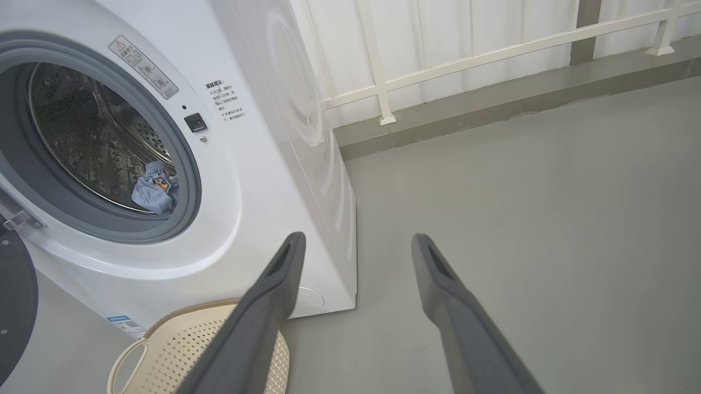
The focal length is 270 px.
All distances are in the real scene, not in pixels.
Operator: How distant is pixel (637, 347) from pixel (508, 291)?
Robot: Approximately 18 centimetres.
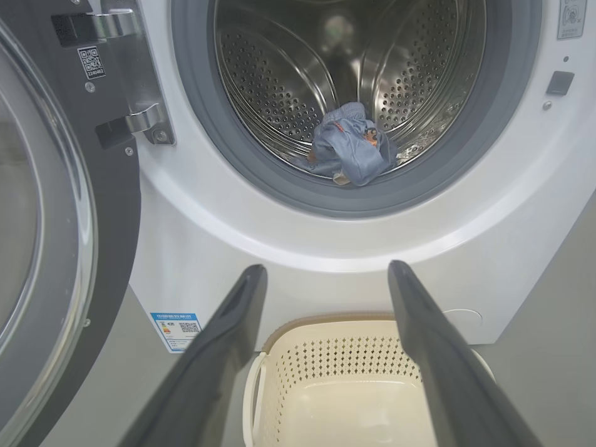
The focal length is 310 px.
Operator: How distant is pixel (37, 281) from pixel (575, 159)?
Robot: Approximately 47 centimetres.
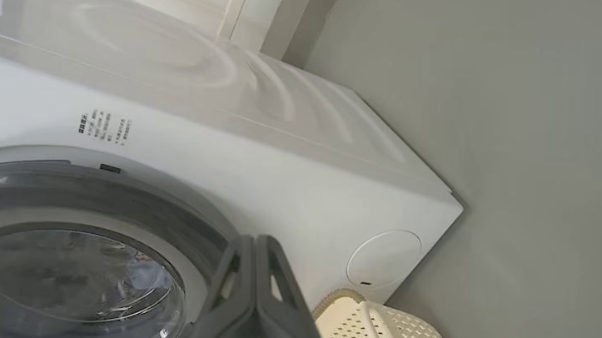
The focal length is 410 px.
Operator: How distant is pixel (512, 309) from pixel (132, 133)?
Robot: Approximately 44 centimetres.
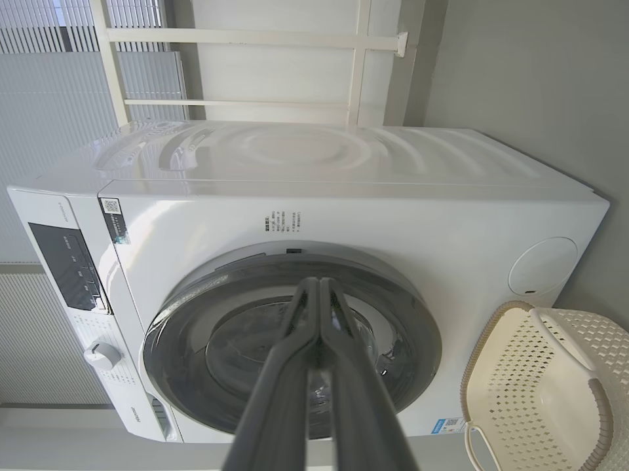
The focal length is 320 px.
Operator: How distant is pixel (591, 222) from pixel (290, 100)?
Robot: Approximately 89 centimetres.
